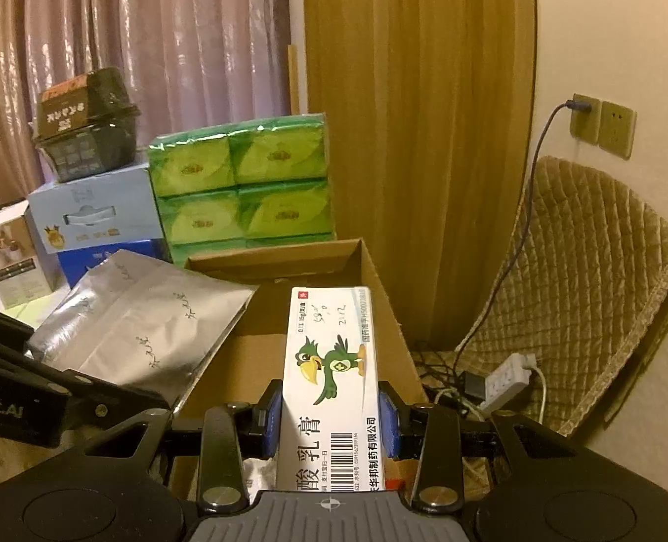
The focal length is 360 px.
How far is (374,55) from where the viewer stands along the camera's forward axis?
0.61 m

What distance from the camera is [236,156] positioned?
1.570 ft

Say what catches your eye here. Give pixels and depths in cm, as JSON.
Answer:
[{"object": "white parrot box", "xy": [331, 384], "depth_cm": 12.5}]

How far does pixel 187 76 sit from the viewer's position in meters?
1.25

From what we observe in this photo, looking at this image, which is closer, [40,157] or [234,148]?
[234,148]

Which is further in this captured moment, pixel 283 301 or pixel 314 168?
pixel 314 168

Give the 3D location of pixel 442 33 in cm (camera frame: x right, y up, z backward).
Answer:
(21.2, 47.1, -59.4)

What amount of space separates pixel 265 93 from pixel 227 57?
0.737ft

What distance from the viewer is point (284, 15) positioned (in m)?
1.16

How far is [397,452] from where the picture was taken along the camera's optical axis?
0.09 m

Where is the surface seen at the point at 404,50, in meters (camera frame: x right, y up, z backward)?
(0.135, 0.426, -0.608)

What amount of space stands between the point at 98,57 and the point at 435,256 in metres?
1.47

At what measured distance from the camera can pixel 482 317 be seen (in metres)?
0.81

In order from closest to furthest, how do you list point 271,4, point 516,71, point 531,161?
point 516,71 → point 531,161 → point 271,4

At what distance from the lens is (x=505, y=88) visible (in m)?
0.66

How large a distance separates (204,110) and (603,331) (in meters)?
1.47

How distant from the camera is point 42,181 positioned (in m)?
1.27

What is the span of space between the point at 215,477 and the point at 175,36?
1.59 metres
